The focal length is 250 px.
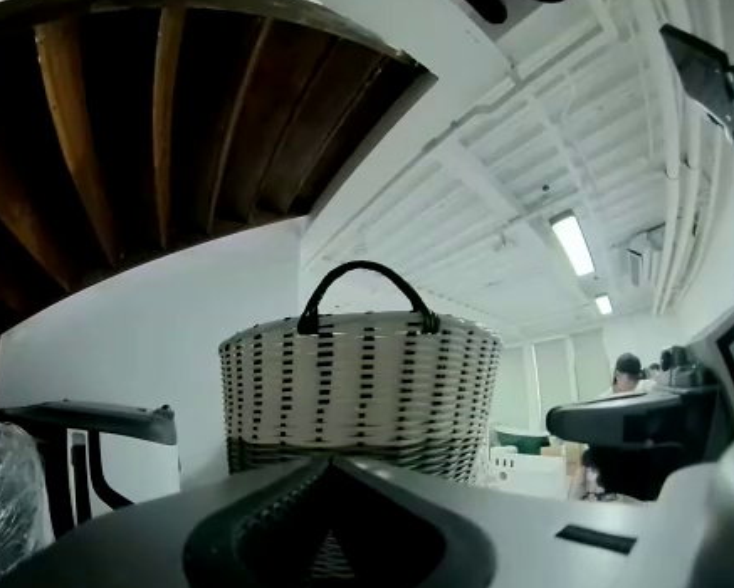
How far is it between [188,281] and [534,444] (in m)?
5.484

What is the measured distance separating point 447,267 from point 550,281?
1.479m

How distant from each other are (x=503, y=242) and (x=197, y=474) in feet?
9.139

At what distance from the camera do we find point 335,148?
4.688 ft

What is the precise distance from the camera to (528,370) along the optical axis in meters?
5.020

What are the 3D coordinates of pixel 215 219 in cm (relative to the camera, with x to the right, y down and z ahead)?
(-92.3, -49.6, 140.0)

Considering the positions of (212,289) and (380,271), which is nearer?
(380,271)

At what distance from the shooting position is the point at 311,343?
9.85 inches

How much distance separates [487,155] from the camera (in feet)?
5.162

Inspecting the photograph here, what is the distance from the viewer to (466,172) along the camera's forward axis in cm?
151.2

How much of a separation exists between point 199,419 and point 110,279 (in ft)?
2.983

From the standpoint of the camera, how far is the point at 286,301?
5.363ft

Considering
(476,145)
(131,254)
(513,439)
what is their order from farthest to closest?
(513,439) → (476,145) → (131,254)

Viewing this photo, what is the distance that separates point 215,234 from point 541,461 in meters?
4.047

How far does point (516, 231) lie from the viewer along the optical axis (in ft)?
6.570

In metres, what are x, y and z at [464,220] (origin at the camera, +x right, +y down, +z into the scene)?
(0.831, -0.628, 2.137)

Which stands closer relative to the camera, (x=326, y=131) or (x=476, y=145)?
(x=326, y=131)

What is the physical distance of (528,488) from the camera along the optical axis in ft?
7.107

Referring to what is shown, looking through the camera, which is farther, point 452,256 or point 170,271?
point 452,256

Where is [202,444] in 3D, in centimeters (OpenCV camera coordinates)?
(-87.8, 80.6, 103.7)

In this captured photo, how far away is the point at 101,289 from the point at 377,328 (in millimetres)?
1506

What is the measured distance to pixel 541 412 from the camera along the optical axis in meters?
4.460

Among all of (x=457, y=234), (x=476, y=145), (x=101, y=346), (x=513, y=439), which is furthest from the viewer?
(x=513, y=439)
